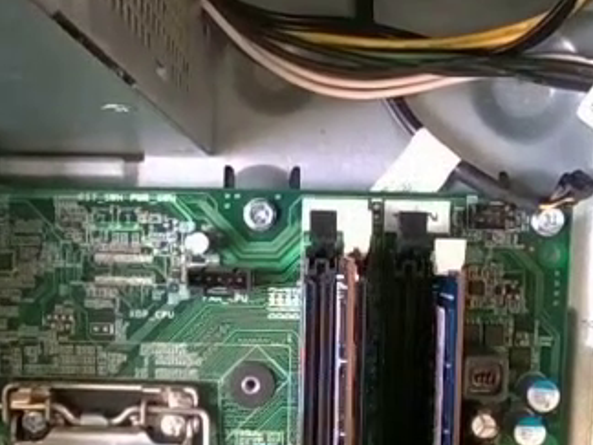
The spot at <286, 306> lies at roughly 18.3 cm from the camera.
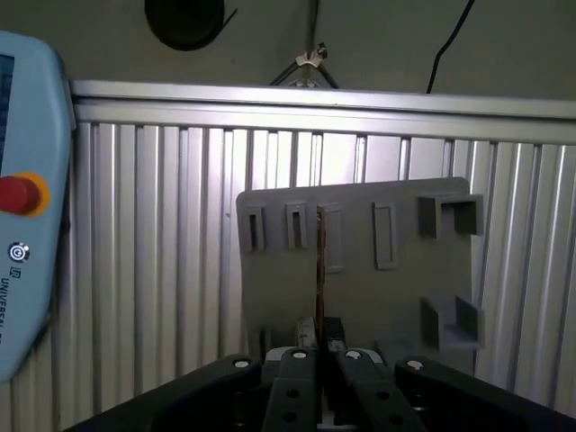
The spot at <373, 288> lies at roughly 32.0 cm from the camera.
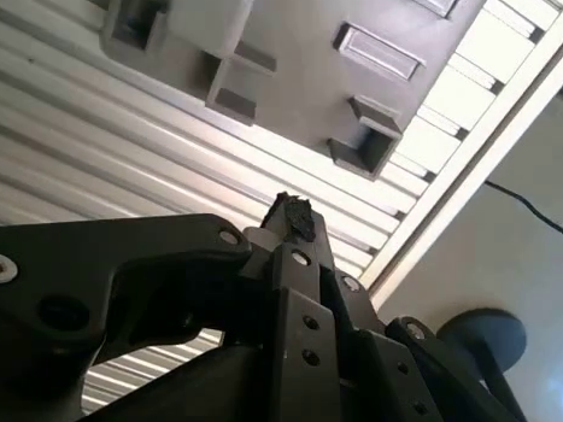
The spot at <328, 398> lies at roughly 7.3 cm from the camera.
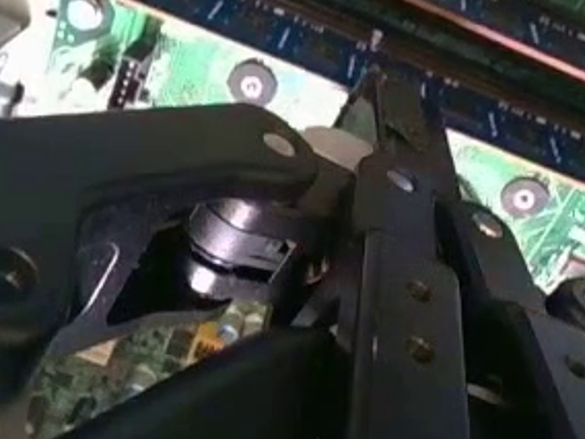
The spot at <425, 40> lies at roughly 18.2 cm from the camera.
